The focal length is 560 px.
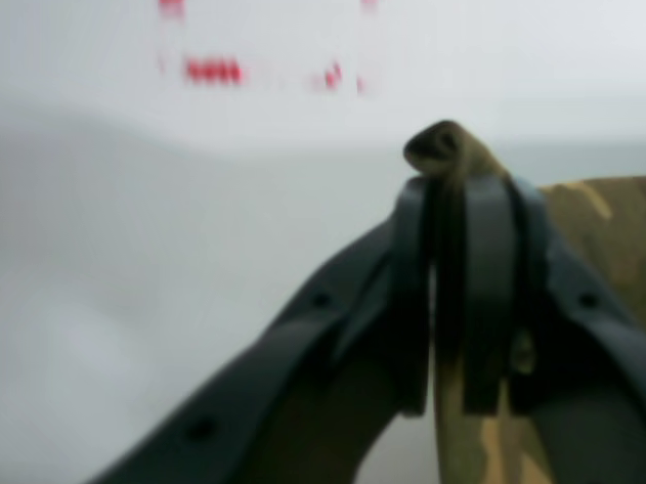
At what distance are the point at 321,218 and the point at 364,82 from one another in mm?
56

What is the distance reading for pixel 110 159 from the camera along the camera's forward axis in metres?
0.25

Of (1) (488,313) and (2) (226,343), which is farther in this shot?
(2) (226,343)

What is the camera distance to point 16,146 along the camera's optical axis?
0.870 ft

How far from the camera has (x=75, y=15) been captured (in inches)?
10.10

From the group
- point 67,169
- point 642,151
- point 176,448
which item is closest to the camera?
point 176,448

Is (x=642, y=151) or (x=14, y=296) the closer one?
(x=642, y=151)

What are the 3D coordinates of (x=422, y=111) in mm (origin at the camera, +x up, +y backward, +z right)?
(51, -214, 39)

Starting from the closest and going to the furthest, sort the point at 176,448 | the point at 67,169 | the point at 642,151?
the point at 176,448, the point at 642,151, the point at 67,169

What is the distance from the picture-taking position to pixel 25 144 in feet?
0.87

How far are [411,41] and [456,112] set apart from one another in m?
0.03

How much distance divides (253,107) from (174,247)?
0.06 meters

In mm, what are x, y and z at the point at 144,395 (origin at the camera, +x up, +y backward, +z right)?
(-62, -249, -69)

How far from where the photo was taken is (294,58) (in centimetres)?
23.0

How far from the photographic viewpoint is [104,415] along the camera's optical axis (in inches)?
10.03

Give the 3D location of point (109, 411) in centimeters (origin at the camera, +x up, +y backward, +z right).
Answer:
(-6.9, -25.4, -8.4)

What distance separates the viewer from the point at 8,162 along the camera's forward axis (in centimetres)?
26.6

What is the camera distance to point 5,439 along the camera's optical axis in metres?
0.27

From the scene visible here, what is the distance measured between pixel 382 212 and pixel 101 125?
0.12 metres

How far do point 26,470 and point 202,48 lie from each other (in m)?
0.19

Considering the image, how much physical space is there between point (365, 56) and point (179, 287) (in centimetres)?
11.9

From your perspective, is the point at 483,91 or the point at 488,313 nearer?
the point at 488,313

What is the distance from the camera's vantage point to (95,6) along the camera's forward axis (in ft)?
0.83
